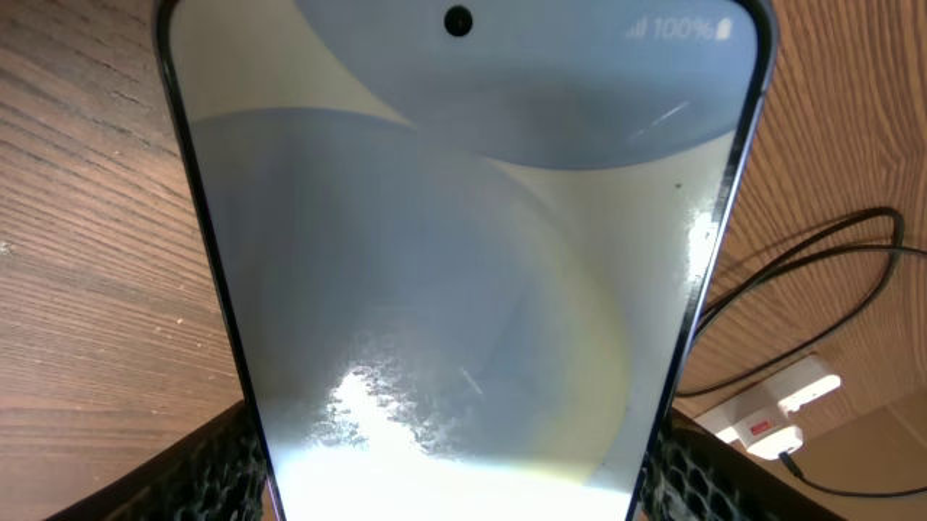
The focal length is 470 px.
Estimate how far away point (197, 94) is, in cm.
6.0
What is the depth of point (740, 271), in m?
0.303
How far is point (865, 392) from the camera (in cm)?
62.1
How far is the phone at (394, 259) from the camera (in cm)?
6.9
